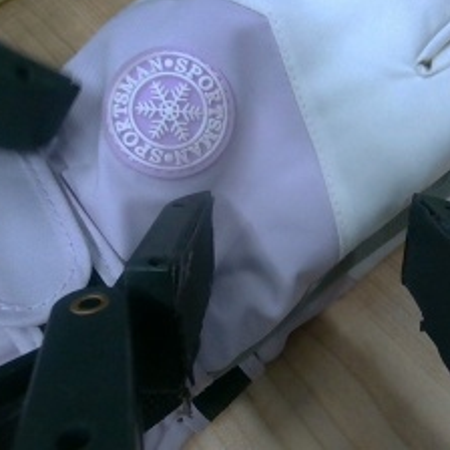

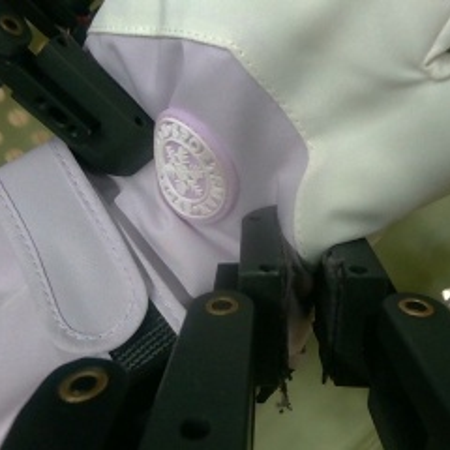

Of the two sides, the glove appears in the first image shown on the right.
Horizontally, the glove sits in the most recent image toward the right.
